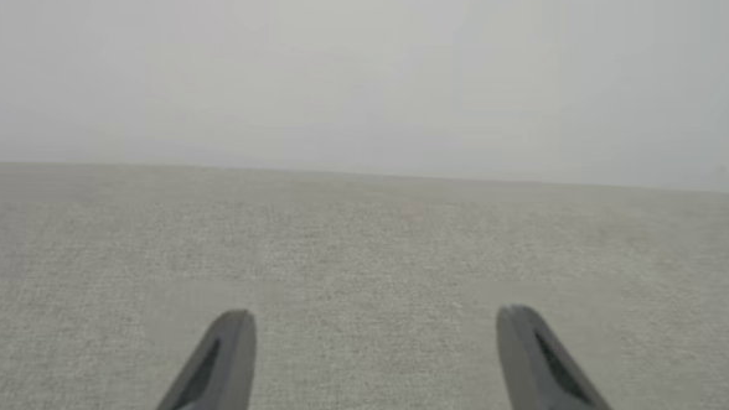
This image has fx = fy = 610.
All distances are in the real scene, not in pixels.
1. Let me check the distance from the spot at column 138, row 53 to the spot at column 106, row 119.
I'd say 0.073 meters.
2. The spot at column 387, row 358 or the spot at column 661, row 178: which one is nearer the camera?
The spot at column 387, row 358, it seems.
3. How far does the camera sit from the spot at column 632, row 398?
0.259 meters or so.
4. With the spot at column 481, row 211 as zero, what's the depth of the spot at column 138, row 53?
I'd say 0.166 meters.
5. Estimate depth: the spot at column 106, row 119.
It's 0.588 meters away.
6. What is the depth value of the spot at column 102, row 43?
Roughly 0.555 meters from the viewpoint.
